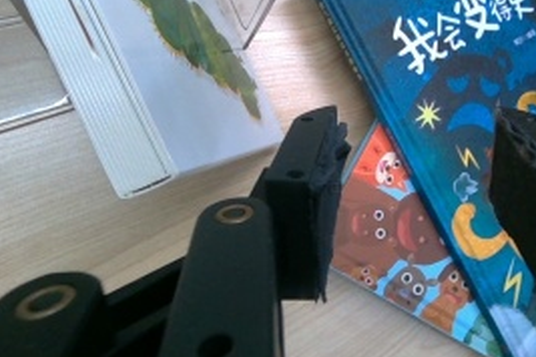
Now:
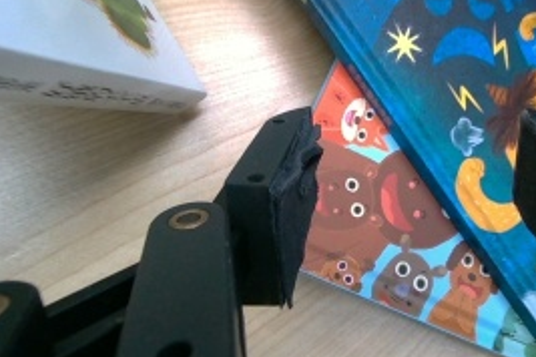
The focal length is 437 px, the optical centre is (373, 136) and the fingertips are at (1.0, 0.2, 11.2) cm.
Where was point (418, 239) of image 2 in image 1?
[420, 258]
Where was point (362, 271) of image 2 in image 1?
[378, 276]
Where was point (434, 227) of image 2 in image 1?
[433, 250]
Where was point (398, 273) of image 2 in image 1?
[403, 280]
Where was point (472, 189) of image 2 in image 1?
[464, 226]
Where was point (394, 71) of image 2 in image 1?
[418, 134]
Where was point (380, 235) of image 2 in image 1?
[394, 252]
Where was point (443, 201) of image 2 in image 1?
[441, 232]
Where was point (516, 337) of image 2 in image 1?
[482, 335]
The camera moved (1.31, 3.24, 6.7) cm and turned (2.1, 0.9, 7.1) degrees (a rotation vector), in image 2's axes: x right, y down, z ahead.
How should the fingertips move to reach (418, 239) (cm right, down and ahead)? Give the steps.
Same point in image 1: (420, 258)
Lens distortion: small
Corrected for the turn = (420, 258) rotated by (-2.1, -0.9, -7.1) degrees = (429, 269)
Parallax in y = 269 - 239 = 30 px
Pixels from centre = 269 - 136 = 133 px
Depth = (focal length * move down - pixels from centre * move ahead) / parallax = (437 * 3.24 - 133 * 6.7) / 30 = (1415.88 - 891.1) / 30 = 524.78 / 30 = 17.5 cm
Right of the camera = (x - centre x) * depth / focal length = (418 - 373) * 17.5 / 437 = 1.8 cm
Down from the camera = (y - centre y) * depth / focal length = (239 - 136) * 17.5 / 437 = 4.1 cm
Offset = (right, down, depth) - fingertips = (1.8, 4.1, 17.5) - (1.0, 0.2, 11.2) = (0.8, 3.9, 6.3) cm
Between the fingers? no
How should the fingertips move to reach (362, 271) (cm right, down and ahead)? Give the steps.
Same point in image 1: (378, 276)
Lens distortion: small
Corrected for the turn = (378, 276) rotated by (-2.1, -0.9, -7.1) degrees = (390, 292)
Parallax in x = 390 - 362 = 28 px
Pixels from centre = 390 - 373 = 17 px
Depth = (focal length * move right - pixels from centre * move ahead) / parallax = (437 * 1.31 - 17 * 6.7) / 28 = (572.47 - 113.9) / 28 = 458.57 / 28 = 16.4 cm
Right of the camera = (x - centre x) * depth / focal length = (362 - 373) * 16.4 / 437 = -0.4 cm
Down from the camera = (y - centre y) * depth / focal length = (271 - 136) * 16.4 / 437 = 5.1 cm
Offset = (right, down, depth) - fingertips = (-0.4, 5.1, 16.4) - (1.0, 0.2, 11.2) = (-1.4, 4.9, 5.2) cm
Between the fingers? no
